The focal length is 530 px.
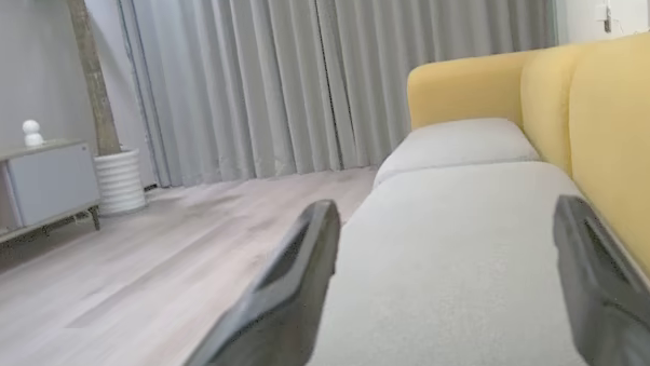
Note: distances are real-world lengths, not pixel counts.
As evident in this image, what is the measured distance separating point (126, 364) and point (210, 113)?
2611 mm

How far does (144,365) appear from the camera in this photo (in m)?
1.47

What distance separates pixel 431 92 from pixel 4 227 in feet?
6.69

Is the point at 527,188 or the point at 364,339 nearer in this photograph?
the point at 364,339

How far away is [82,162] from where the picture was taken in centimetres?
297.7

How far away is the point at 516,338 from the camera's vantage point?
1.840 feet

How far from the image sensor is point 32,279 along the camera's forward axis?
7.903 feet

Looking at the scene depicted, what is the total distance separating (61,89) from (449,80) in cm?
222.5

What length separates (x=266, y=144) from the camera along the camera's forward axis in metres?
3.85

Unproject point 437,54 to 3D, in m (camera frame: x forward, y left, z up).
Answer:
(3.428, -0.736, 0.848)

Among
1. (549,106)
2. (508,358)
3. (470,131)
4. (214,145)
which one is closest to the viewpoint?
(508,358)

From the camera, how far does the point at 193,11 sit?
149.57 inches

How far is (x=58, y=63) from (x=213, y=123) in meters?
0.95

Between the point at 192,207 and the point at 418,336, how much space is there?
2772 mm

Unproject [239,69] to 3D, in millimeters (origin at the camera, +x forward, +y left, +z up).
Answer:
(3801, 561, 770)

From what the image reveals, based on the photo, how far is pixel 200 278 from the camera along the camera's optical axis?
204.5cm

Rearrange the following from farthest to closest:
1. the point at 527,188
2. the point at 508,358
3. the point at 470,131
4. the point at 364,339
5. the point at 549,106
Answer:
the point at 470,131 → the point at 549,106 → the point at 527,188 → the point at 364,339 → the point at 508,358

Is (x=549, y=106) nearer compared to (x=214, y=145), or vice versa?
(x=549, y=106)

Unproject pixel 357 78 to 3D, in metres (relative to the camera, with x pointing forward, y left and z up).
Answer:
(3.604, -0.225, 0.704)

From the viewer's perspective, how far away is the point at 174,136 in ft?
13.14

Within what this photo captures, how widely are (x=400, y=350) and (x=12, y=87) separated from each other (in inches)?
120.54

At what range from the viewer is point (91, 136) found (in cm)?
353.3

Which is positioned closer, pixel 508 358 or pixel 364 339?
pixel 508 358
